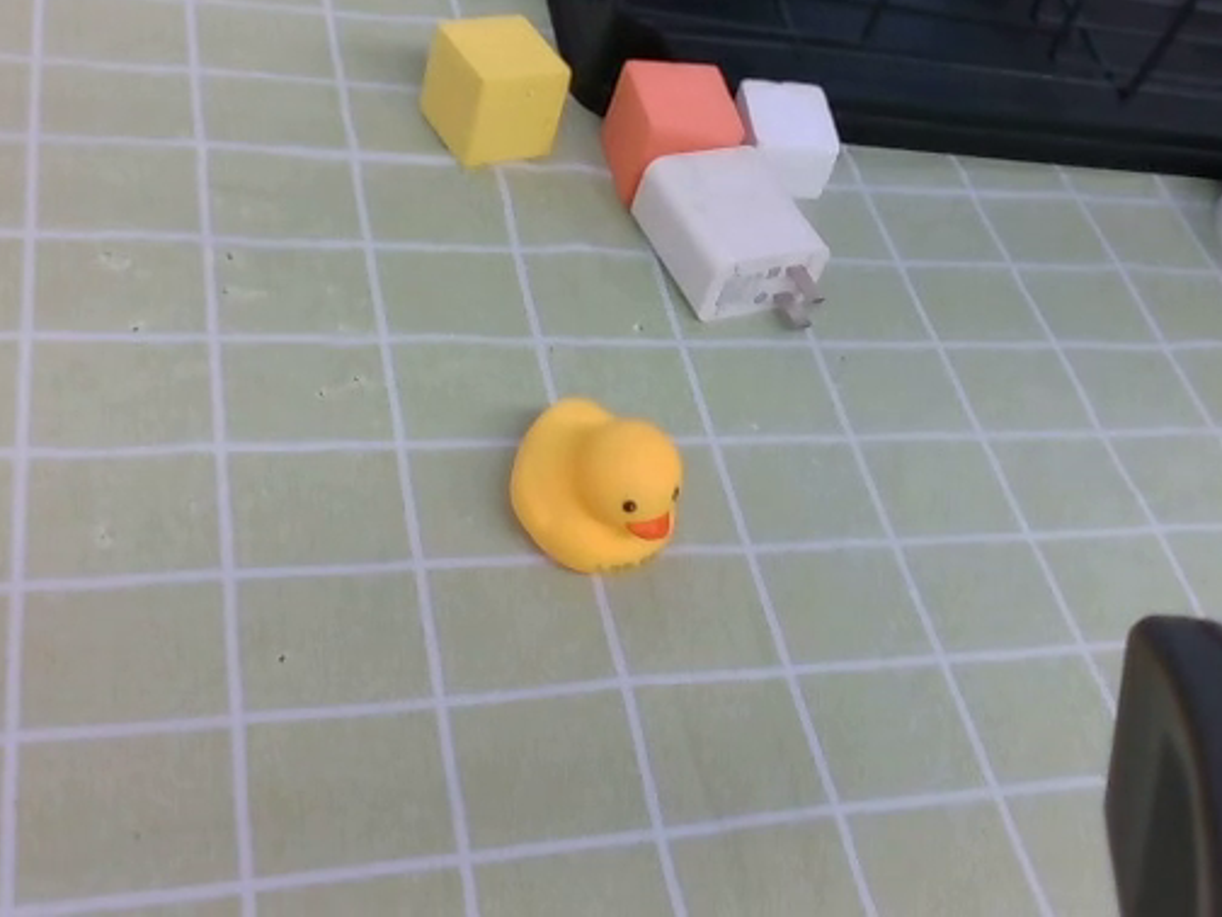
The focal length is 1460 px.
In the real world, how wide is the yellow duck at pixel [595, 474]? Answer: 4.8 cm.
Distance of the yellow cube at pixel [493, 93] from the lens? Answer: 47.7 cm.
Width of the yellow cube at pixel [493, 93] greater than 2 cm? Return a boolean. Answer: True
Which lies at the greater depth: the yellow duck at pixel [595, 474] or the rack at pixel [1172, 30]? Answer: The rack.
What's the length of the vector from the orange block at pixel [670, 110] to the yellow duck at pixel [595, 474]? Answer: 16.2 cm.
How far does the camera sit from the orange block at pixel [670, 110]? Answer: 49.2 cm.
